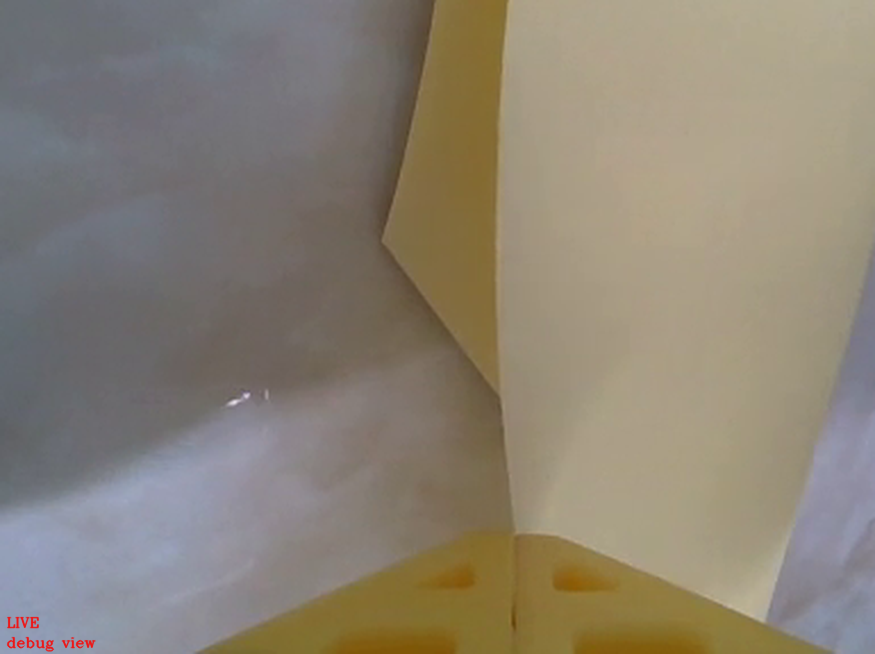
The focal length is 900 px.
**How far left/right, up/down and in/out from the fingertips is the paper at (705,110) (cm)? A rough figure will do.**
3 cm right / 3 cm up / 5 cm forward

